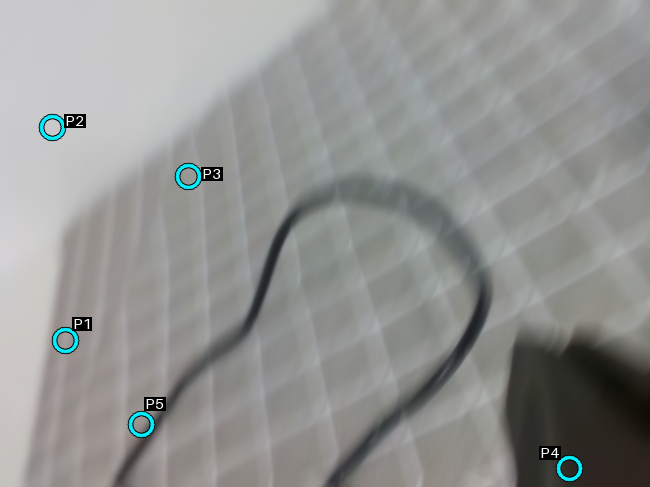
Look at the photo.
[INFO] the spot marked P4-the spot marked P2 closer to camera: spot marked P4
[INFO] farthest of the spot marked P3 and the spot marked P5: spot marked P3
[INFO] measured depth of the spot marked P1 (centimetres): 66.4
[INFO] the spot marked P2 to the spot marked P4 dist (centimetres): 73.4
